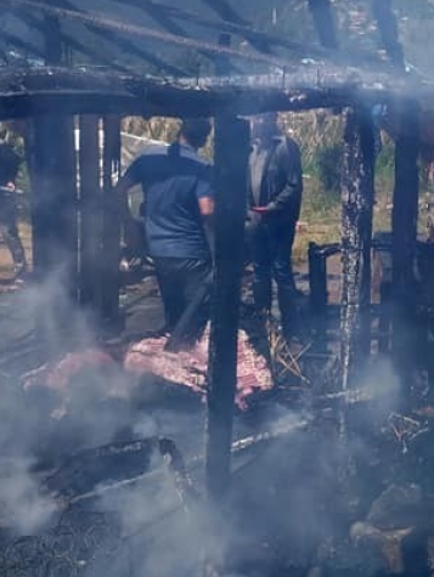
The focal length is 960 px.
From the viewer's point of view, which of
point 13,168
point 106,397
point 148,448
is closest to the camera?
point 148,448

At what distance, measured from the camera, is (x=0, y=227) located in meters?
13.7

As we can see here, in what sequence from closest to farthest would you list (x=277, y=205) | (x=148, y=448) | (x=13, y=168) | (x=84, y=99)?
(x=84, y=99)
(x=148, y=448)
(x=277, y=205)
(x=13, y=168)

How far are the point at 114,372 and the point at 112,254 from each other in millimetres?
1362

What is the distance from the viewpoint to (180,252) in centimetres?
842

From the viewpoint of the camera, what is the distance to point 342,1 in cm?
2948

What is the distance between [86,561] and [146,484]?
0.71 metres

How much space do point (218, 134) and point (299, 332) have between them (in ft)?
14.2

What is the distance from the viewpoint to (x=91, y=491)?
5.84m

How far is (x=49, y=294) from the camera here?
30.1 ft

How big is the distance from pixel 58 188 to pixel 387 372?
345 cm

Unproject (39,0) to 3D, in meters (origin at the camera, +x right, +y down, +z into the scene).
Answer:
(-1.57, -2.55, 8.34)

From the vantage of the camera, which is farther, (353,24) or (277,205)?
(353,24)

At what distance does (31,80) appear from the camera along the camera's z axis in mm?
3848

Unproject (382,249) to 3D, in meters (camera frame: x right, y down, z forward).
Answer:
(1.64, -0.39, 9.49)

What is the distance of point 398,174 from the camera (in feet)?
24.1

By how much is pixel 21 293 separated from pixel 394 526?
5721mm

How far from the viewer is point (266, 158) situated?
9.44 m

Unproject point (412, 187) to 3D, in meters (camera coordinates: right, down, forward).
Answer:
(1.54, -0.80, 7.48)

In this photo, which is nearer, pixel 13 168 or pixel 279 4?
pixel 13 168

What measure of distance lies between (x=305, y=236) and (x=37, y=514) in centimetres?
1060

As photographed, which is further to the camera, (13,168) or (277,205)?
(13,168)

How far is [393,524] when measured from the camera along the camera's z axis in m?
6.44
